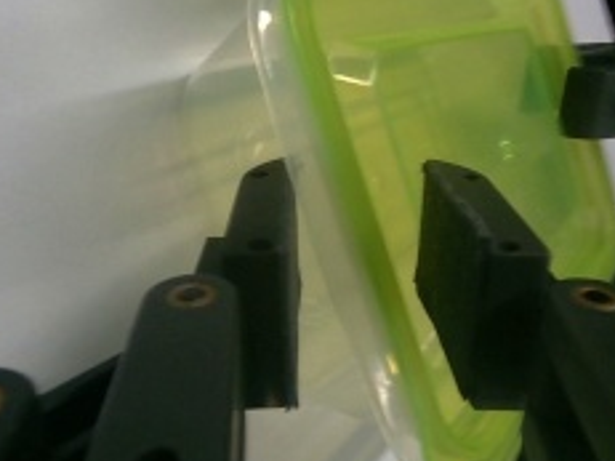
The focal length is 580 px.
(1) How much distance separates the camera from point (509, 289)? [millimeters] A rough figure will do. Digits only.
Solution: 78
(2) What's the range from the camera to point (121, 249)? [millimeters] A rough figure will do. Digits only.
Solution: 118
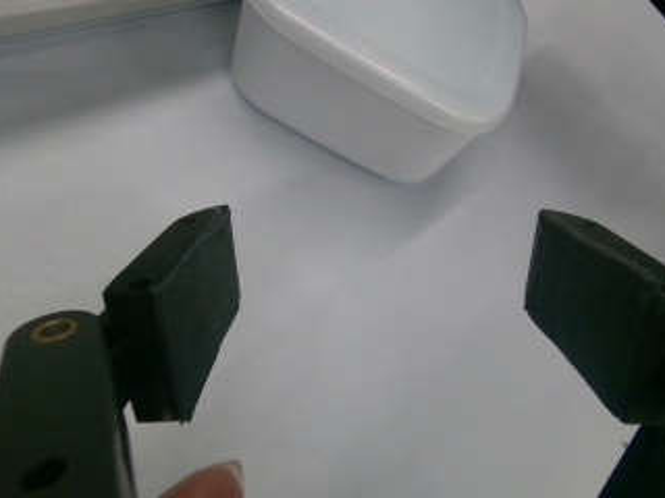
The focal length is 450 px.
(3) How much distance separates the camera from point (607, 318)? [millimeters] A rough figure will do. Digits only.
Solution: 81
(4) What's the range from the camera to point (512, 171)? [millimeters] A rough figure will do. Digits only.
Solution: 274
